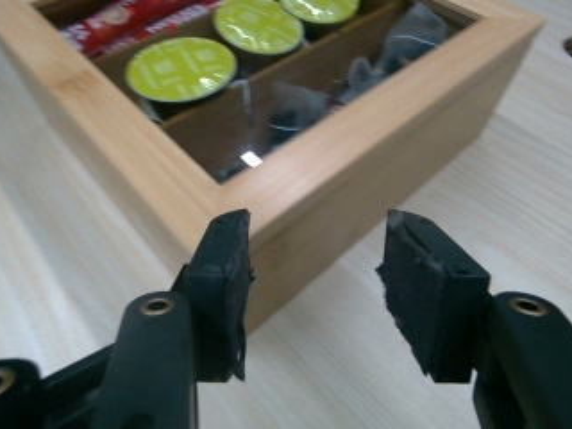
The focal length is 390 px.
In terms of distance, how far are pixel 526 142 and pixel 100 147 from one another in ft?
0.922

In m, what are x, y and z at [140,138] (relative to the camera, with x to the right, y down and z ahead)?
(-0.059, -0.031, 0.155)

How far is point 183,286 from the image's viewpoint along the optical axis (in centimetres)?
7.9

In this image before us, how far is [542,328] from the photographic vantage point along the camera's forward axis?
0.061 m

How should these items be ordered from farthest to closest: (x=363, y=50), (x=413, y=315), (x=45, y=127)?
(x=45, y=127) > (x=363, y=50) > (x=413, y=315)

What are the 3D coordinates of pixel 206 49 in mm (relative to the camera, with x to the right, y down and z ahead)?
(-41, -86, 200)

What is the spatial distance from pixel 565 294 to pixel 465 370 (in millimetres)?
182

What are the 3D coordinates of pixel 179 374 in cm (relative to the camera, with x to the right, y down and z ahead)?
(-1.4, 2.2, 5.3)

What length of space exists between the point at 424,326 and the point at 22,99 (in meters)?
0.346

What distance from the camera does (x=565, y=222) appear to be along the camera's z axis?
0.791 feet

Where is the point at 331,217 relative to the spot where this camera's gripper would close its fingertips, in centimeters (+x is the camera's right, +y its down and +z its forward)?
(1.2, -0.5, 6.3)

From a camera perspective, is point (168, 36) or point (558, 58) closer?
point (168, 36)

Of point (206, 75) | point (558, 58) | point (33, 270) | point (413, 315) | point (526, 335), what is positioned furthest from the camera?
point (558, 58)

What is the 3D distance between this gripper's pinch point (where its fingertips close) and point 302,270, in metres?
0.085

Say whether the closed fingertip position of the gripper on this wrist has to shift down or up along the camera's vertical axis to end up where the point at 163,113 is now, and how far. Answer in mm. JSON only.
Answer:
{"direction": "up", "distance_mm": 55}

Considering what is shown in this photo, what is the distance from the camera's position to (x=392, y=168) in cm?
19.1

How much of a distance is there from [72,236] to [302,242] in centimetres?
14.9

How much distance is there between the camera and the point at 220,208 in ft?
0.449

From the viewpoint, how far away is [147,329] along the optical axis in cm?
6.2

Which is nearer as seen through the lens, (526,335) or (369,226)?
(526,335)

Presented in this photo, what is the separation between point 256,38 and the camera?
227mm

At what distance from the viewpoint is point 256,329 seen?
200 millimetres

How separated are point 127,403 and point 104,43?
236mm

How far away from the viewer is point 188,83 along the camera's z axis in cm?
18.4

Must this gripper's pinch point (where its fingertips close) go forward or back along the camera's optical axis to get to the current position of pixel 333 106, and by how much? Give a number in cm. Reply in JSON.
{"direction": "forward", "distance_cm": 7.7}

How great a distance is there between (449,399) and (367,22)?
210mm

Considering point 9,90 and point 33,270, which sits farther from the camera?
point 9,90
